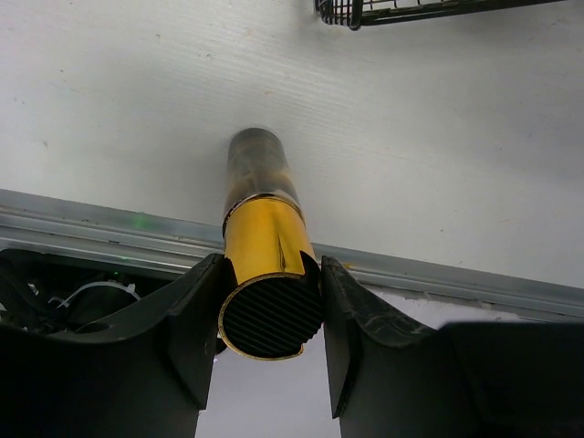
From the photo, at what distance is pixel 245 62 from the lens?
243 mm

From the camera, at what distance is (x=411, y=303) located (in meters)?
0.361

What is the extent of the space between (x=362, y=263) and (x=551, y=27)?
8.83 inches

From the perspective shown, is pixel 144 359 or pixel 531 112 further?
pixel 531 112

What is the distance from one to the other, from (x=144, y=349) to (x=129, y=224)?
10.67 inches

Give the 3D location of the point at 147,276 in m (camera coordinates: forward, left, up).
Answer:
(0.326, 0.126, -0.050)

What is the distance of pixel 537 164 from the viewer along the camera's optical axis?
0.962 ft

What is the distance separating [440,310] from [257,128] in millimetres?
263

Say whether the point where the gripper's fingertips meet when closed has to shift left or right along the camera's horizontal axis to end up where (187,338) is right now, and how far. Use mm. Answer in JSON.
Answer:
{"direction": "left", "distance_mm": 19}

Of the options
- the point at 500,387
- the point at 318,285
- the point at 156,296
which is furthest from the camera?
the point at 318,285

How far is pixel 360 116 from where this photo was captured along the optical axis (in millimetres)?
266

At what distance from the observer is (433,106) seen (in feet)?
0.867

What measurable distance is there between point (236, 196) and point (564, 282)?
1.210 ft

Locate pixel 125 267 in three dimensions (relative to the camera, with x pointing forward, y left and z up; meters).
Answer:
(0.322, 0.144, -0.041)

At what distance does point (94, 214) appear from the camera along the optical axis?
30.2 cm

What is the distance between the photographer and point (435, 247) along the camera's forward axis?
13.09 inches

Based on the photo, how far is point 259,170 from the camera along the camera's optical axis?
0.202 m

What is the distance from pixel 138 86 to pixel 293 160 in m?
0.123

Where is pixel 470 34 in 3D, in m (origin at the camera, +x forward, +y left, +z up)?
(0.240, -0.126, 0.128)

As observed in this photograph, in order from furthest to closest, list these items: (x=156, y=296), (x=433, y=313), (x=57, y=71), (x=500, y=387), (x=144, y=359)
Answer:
(x=433, y=313)
(x=57, y=71)
(x=156, y=296)
(x=144, y=359)
(x=500, y=387)

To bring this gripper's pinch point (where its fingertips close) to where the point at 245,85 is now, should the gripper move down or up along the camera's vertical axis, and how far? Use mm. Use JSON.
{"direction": "up", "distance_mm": 113}

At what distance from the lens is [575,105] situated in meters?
0.269

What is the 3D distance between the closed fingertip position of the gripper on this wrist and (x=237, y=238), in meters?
0.018

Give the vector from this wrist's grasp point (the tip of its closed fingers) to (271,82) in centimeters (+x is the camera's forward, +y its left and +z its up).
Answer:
(10.1, 0.4, 11.5)

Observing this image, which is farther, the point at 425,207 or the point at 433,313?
the point at 433,313

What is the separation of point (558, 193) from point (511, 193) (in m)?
0.043

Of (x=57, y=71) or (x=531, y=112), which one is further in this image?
(x=531, y=112)
